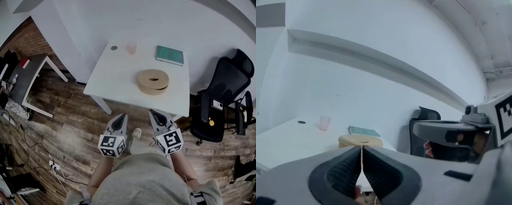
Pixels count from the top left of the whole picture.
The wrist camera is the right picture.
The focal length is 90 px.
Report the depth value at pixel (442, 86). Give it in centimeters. roughly 120.4cm
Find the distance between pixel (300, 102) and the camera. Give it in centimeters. roughly 57.4cm
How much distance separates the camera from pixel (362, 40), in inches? roughly 25.4in
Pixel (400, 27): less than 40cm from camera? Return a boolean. false
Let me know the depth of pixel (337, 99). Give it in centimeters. roughly 72.3cm
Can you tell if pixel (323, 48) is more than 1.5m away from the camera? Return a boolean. false
